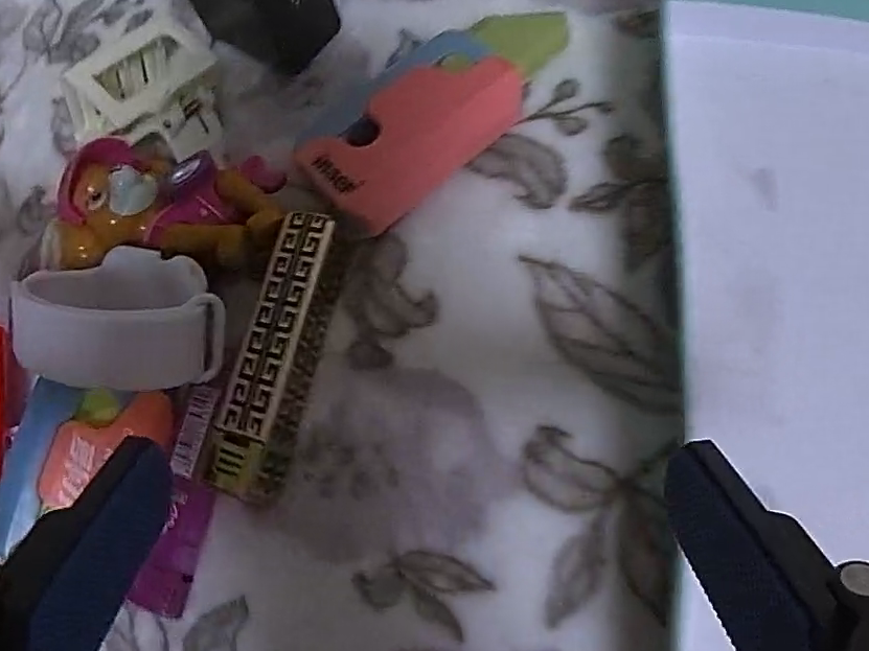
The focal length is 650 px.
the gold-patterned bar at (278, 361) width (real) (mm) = 21
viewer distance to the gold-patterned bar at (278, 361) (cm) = 16.0
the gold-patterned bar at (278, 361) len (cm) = 7.8
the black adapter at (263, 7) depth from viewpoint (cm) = 19.4
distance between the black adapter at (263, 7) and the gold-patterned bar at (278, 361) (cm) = 11.4
